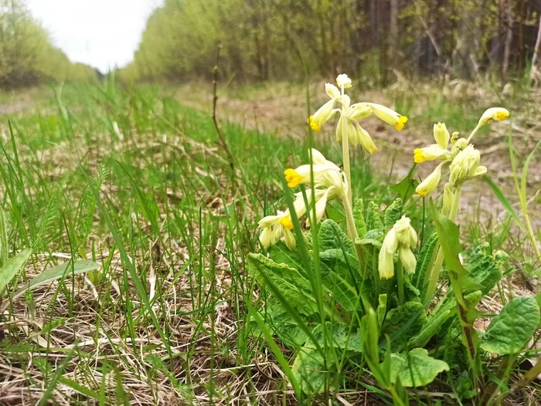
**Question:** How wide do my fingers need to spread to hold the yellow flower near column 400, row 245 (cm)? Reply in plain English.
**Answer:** The yellow flower near column 400, row 245: about 1.9 centimetres.

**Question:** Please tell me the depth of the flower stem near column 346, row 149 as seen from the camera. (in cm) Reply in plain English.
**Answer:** Estimated at 36.5 centimetres.

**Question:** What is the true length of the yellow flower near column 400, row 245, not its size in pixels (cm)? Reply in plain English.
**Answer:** 3.5 centimetres end to end.

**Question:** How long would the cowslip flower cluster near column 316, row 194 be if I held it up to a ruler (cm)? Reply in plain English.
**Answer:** 6.3 centimetres, roughly.

